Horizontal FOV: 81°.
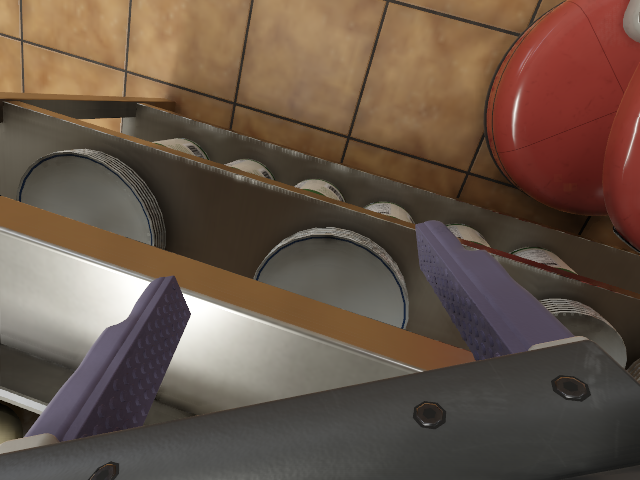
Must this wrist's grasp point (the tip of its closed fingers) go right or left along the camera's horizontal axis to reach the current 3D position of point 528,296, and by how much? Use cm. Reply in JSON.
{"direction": "right", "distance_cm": 6.0}

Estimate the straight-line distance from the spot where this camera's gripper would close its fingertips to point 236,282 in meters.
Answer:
0.100

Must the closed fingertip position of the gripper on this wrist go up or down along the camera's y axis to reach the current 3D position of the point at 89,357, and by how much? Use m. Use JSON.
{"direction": "down", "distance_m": 0.022}

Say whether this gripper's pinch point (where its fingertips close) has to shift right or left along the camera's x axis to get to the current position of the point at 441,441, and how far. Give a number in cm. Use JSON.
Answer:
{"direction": "right", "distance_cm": 2.5}

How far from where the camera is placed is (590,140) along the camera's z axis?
77.8cm

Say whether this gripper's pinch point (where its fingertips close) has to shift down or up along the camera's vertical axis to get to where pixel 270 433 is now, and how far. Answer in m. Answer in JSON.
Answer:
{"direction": "down", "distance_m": 0.018}

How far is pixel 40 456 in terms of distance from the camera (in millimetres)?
64

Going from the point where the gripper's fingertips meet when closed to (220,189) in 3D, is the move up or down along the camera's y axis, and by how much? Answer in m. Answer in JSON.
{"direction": "up", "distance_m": 0.091}

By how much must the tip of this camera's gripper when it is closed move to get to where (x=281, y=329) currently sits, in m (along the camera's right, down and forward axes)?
(-0.013, 0.039, 0.062)

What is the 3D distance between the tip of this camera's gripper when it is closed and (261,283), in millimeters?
101

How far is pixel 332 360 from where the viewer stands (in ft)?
0.704

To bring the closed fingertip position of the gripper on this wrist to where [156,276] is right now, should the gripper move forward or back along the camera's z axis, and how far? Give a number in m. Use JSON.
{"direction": "forward", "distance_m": 0.070}

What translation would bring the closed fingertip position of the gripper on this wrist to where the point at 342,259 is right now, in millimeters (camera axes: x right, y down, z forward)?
(41, 16, 390)

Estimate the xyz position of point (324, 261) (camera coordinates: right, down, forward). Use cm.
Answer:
(0.7, 3.2, 55.2)

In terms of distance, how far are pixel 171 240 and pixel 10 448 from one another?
57.9 centimetres

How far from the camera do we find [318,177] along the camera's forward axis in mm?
894

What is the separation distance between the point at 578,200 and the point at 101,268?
92.5 cm

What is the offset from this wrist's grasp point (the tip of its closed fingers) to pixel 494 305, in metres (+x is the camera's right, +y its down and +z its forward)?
(0.052, 0.004, -0.059)

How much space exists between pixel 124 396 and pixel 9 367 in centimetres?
19.8

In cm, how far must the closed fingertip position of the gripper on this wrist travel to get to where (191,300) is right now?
9.6
